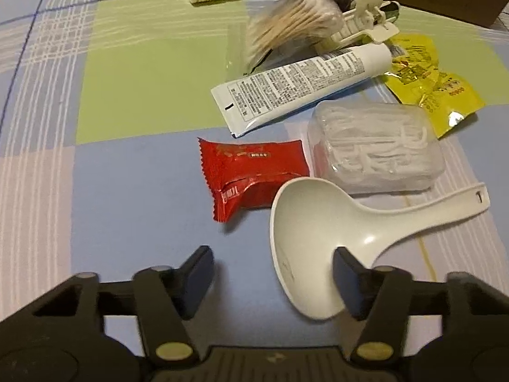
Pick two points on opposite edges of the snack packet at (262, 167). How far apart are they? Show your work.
Physical size ≈ 6.1 cm
Edges: (206, 181), (304, 158)
Size in pixels = √((304 - 206)² + (181 - 158)²) = 101 px
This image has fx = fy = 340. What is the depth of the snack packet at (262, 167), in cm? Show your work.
Distance from the camera = focal length · physical size / size in pixels = 340 · 6.1 / 101 = 20.5 cm
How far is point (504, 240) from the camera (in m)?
0.22
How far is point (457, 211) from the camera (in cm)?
22.0
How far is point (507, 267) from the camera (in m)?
0.21
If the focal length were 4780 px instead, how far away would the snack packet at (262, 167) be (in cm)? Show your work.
Distance from the camera = focal length · physical size / size in pixels = 4780 · 6.1 / 101 = 288.7 cm
